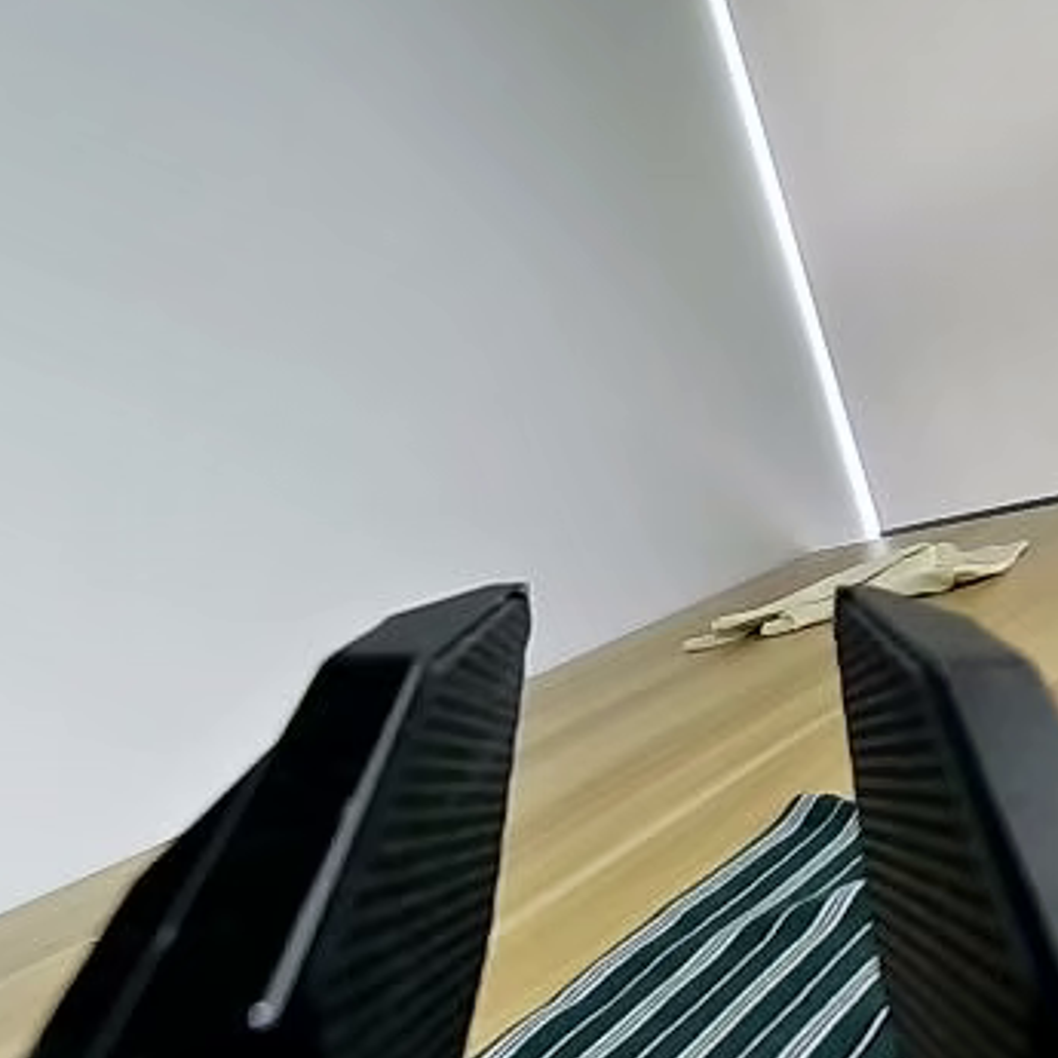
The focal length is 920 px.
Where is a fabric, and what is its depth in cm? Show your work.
Position in the image: (924, 568)
Edges: (711, 626), (1022, 543)
Size in the image = √((1022 - 711)² + (626 - 543)²) = 322 px
True size ≈ 29.3 cm
Distance = focal length · true size / size in the image = 920 · 29.3 / 322 = 83.7 cm
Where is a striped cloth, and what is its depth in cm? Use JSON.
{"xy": [725, 1044], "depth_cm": 27.9}
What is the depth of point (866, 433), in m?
1.16
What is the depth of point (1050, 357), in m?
1.00
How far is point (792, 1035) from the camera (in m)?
0.28
